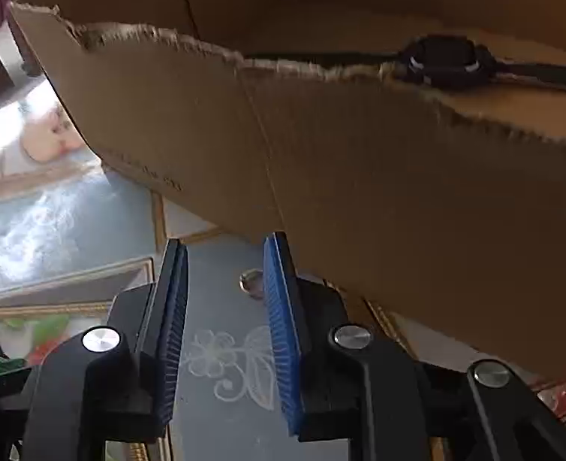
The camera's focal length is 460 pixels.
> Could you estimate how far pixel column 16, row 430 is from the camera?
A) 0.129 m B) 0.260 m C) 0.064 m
C
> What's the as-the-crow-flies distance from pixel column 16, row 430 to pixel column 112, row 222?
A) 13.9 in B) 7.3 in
B
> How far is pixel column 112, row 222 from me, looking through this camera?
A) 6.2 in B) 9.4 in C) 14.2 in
B
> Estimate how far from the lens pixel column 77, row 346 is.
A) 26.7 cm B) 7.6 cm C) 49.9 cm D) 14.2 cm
B
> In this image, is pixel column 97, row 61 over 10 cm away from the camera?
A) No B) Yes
B
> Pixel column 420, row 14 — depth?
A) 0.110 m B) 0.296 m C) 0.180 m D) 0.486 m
B
